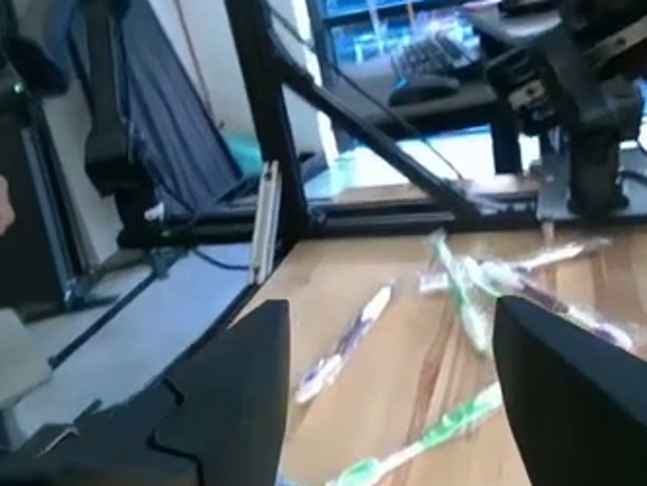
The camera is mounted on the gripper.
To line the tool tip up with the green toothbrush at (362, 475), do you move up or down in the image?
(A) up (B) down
B
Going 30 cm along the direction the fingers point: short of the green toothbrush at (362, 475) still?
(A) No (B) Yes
A
